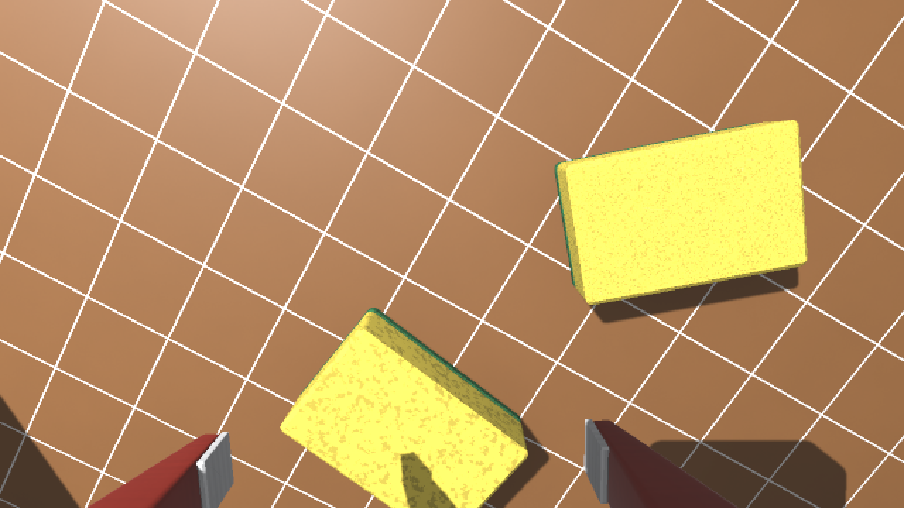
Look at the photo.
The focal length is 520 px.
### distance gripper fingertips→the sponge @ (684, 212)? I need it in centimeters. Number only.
14.2

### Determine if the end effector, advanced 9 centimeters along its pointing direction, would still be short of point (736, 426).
yes

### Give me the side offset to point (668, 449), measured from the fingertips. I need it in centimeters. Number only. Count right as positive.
12.2

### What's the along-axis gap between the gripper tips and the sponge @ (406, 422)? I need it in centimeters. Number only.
8.4

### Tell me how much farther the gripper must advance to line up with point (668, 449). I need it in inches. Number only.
4.5

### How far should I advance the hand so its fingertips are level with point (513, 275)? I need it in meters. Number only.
0.113

